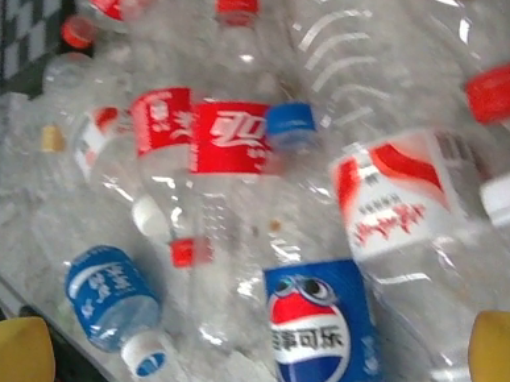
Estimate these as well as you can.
From the wrist camera view, is the blue-labelled bottle at (328, 373) on the gripper's left side? True or false?
False.
From the wrist camera view, is the red cap at (505, 92) on the gripper's left side? True or false?
False.
Looking at the wrist camera feed, what's the up/down separation between the blue-labelled bottle at (328, 373) and the gripper's pointing line? Tell me briefly.
Target offset 13.9 cm down.
What's the distance to the red cap at (505, 92) from the camera position? Tell me briefly.
The camera is 21.7 cm from the red cap at (505, 92).
How far is it, along the gripper's heading, from the fingertips to the blue-labelled bottle at (328, 373)? Tell me briefly.
The blue-labelled bottle at (328, 373) is 11.3 cm ahead.
